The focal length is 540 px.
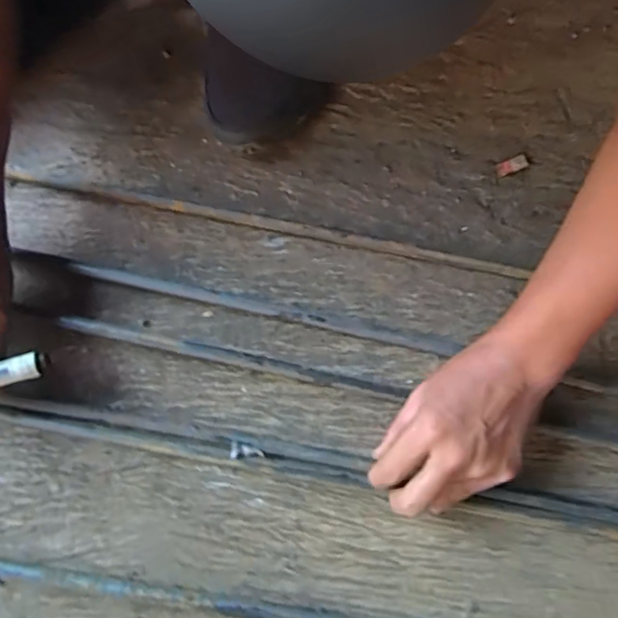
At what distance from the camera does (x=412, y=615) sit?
0.394m

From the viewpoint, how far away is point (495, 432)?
1.140 feet

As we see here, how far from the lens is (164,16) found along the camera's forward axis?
49.8 cm

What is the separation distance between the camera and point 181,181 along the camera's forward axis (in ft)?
1.546

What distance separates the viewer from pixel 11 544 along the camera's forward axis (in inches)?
15.69

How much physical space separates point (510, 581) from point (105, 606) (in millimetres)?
301

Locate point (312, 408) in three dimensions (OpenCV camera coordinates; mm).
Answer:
(3, 79, 427)

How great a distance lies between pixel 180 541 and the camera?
399 millimetres

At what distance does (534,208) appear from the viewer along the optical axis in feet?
1.530

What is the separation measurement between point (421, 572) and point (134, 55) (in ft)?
1.658

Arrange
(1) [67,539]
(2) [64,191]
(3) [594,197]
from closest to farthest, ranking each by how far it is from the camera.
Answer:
(3) [594,197]
(1) [67,539]
(2) [64,191]

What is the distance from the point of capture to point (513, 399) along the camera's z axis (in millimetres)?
356

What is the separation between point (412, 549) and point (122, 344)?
276 millimetres

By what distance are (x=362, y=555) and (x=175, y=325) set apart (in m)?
0.230

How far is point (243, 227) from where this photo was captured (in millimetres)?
463

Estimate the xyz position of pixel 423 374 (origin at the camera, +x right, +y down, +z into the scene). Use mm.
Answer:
(92, 53, 435)

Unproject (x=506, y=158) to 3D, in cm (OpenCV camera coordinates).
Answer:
(17.4, -13.3, 47.6)

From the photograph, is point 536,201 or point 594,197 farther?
point 536,201

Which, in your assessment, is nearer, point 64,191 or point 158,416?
point 158,416

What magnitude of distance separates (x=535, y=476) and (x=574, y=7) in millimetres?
438

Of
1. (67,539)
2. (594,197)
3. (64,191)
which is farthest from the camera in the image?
(64,191)

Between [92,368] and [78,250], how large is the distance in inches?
3.94
